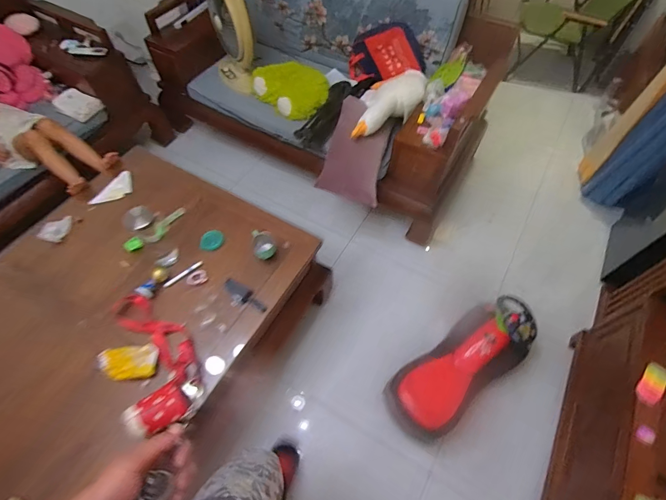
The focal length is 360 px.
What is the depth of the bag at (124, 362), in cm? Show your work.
Edges: (98, 366), (158, 358)
Actual span ≈ 18.4 cm
Span in the image = √((158 − 98)² + (366 − 358)²) = 61 px
Depth = focal length × actual span / span in the image = 360 × 18.4 / 61 = 108.6 cm
